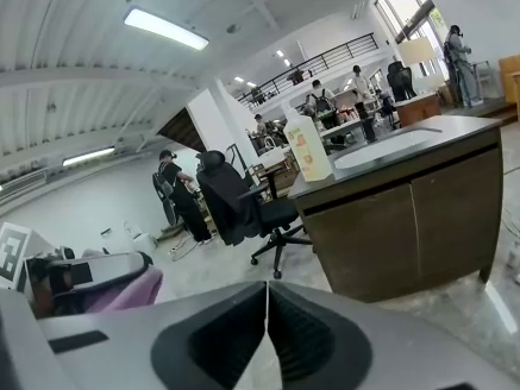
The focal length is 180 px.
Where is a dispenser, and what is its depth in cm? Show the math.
Location: (309, 152)
Endpoints: (289, 145), (319, 134)
Apparent size = √((319 - 289)² + (145 - 134)²) = 32 px
Physical size ≈ 11.5 cm
Distance = focal length · physical size / apparent size = 180 · 11.5 / 32 = 64.7 cm
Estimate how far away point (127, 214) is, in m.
4.38
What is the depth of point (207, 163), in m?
1.46
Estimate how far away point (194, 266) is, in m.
2.35
